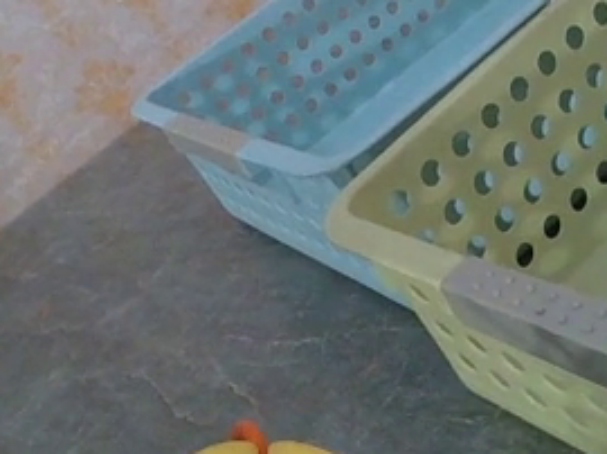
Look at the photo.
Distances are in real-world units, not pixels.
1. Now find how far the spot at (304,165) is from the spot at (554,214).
Roughly 89mm.
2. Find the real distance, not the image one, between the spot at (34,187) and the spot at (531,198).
Roughly 498mm.
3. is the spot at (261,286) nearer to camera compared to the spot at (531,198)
No.
